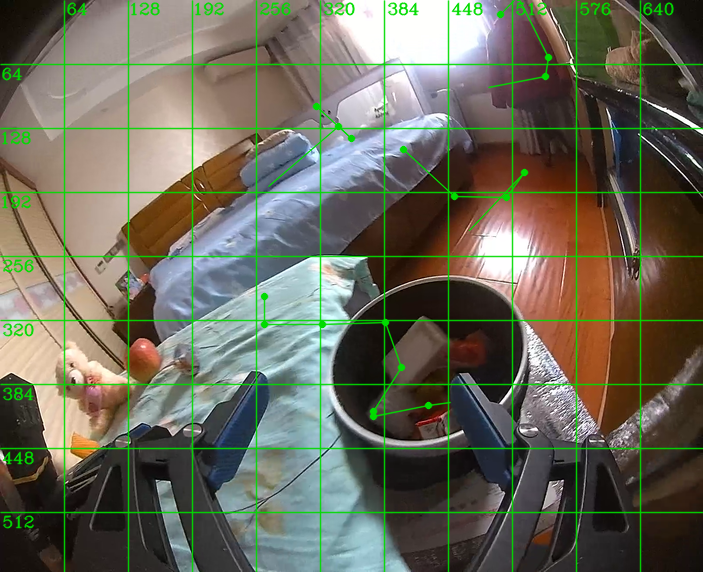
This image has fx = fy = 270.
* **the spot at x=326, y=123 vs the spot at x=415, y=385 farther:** the spot at x=326, y=123
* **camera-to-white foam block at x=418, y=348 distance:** 291 mm
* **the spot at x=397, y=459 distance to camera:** 197 mm
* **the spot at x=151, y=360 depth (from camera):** 428 mm
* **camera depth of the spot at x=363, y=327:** 317 mm
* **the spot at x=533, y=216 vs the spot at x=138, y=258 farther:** the spot at x=138, y=258
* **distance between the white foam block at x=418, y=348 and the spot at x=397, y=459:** 128 mm
